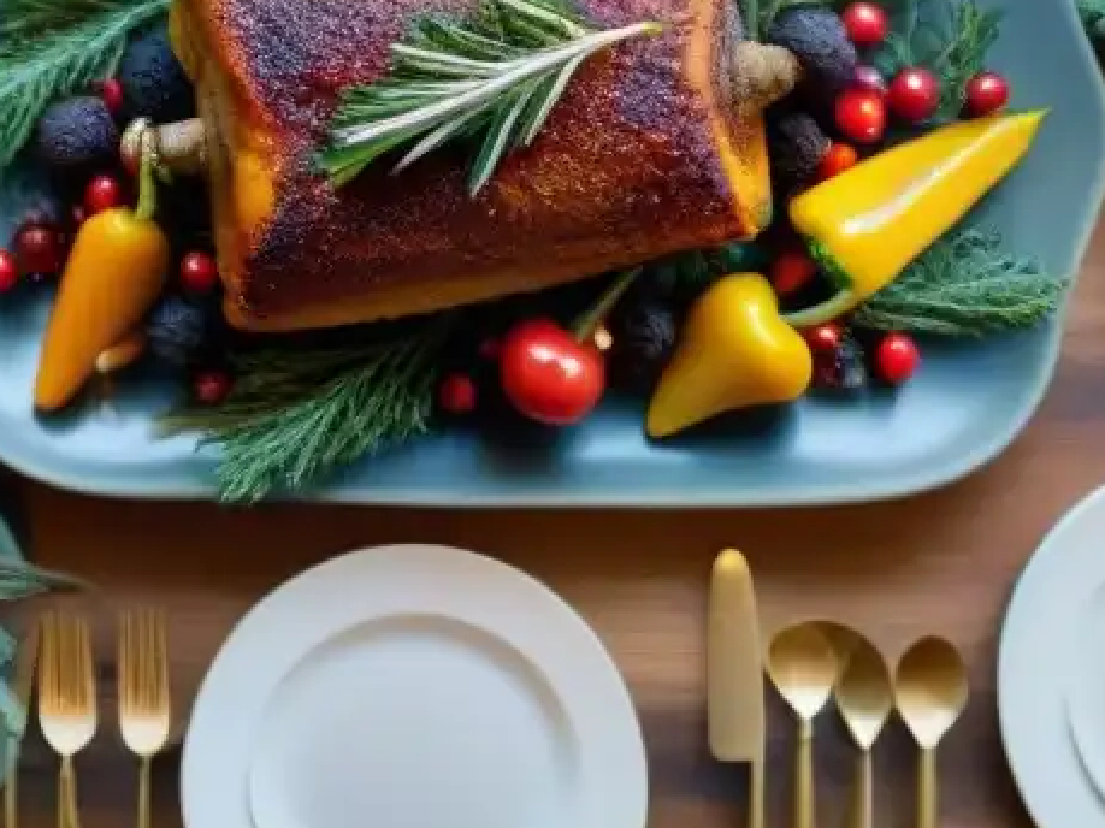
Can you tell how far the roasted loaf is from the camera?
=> 41.5 in
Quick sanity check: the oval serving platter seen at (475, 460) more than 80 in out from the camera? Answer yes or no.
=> no
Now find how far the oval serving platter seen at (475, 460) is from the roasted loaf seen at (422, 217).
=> 5.4 in
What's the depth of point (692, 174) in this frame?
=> 41.3 in
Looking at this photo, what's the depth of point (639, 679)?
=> 44.4 in
